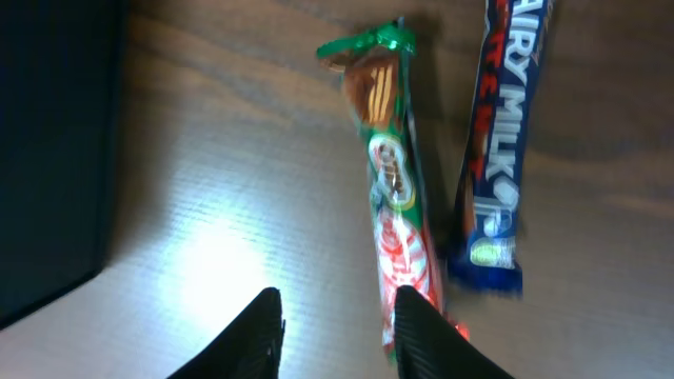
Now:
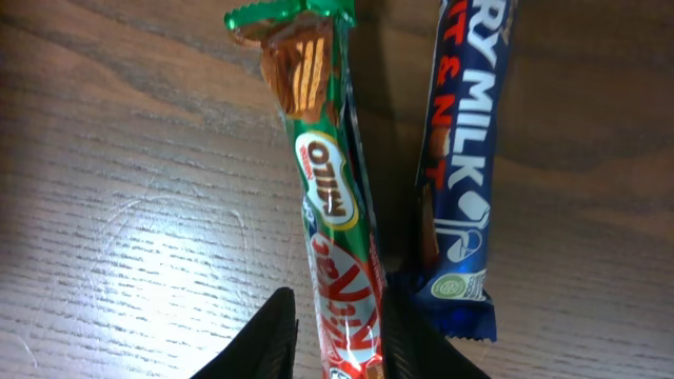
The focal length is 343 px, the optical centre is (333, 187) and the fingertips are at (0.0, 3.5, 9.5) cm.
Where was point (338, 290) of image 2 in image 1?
[398, 254]
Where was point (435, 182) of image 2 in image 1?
[475, 175]
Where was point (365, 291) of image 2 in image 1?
[419, 255]
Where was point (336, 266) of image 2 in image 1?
[397, 237]
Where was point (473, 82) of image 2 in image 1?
[507, 98]
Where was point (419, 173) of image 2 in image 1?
[463, 165]
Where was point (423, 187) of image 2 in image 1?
[466, 177]
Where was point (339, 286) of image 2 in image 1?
[399, 251]
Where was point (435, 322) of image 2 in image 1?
[473, 283]
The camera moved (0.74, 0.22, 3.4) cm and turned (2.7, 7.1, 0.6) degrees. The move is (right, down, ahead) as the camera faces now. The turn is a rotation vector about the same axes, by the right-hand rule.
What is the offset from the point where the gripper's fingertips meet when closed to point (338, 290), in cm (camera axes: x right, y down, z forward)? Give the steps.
In image 1: (398, 254)
Lens distortion: small
Corrected for the turn = (398, 254) rotated by (-2.7, -7.1, -0.6) degrees = (356, 269)
Disparity in y = 269 - 290 = -21 px
Pixels from centre = 269 - 187 = 82 px
Depth = (focal length · move down - pixels from centre · move ahead) / disparity = (343 · 0.22 - 82 · 3.4) / (-21) = (75.46 - 278.8) / (-21) = -203.34 / (-21) = 9.7 cm
Right of the camera = (x - centre x) · depth / focal length = (338 - 333) · 9.7 / 343 = 0.1 cm
Down from the camera = (y - centre y) · depth / focal length = (290 - 187) · 9.7 / 343 = 2.9 cm
Offset = (right, down, depth) - fingertips = (0.1, 2.9, 9.7) - (0.0, 3.5, 9.5) = (0.1, -0.6, 0.2) cm
Between the fingers? yes
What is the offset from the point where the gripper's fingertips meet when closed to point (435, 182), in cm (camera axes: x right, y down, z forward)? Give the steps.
In image 1: (475, 175)
Lens distortion: small
Corrected for the turn = (475, 175) rotated by (-2.7, -7.1, -0.6) degrees = (427, 190)
Disparity in x = 427 - 435 = -8 px, too small to triangulate
Depth ≈ 9.7 cm
Right of the camera = (x - centre x) · depth / focal length = (435 - 333) · 9.7 / 343 = 2.9 cm
Down from the camera = (y - centre y) · depth / focal length = (182 - 187) · 9.7 / 343 = -0.1 cm
Offset = (right, down, depth) - fingertips = (2.9, -0.1, 9.7) - (0.0, 3.5, 9.5) = (2.9, -3.6, 0.2) cm
Between the fingers? no
